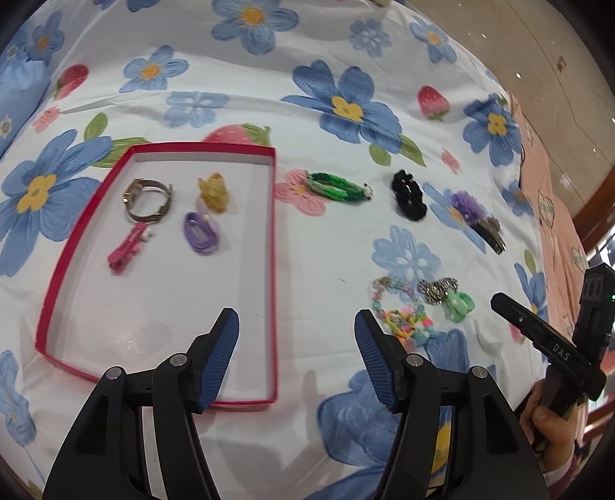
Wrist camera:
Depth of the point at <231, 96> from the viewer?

About 0.334 metres.

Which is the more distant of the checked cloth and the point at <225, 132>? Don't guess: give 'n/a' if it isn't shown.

n/a

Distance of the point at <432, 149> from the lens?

Looks like 0.497 metres.

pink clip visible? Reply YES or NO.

YES

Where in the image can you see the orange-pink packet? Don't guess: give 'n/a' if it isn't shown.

n/a

